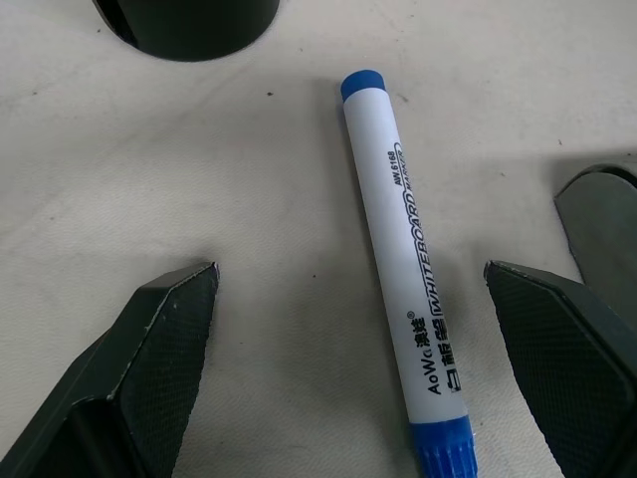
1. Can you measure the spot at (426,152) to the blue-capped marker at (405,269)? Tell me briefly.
0.047m or so.
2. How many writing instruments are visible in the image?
One writing instrument
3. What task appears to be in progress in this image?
The gripper appears to be positioned to pick up a whiteboard marker.
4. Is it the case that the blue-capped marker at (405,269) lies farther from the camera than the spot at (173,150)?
no
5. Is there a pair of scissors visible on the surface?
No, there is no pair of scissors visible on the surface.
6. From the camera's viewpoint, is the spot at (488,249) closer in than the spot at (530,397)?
no
